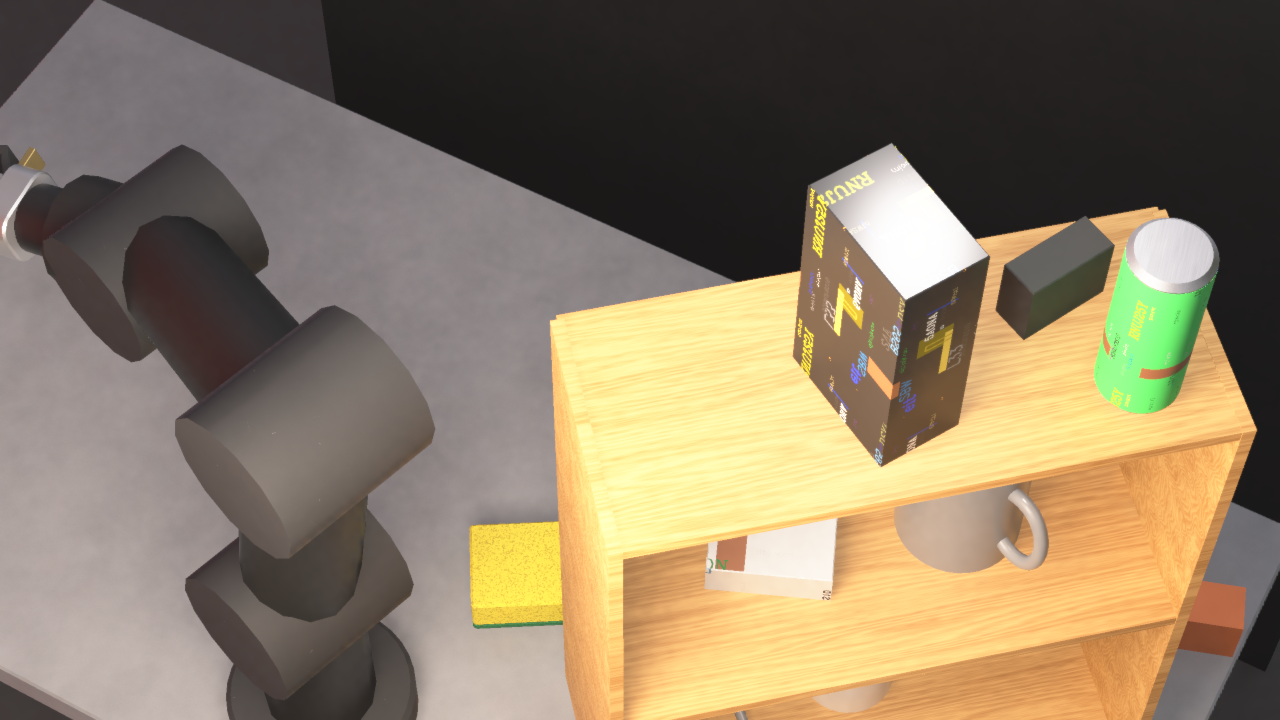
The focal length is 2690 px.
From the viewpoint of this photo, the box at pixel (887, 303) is 1.48 metres away.
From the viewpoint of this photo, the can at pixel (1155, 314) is 1.53 metres away.
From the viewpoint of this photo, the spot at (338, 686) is 1.93 metres away.
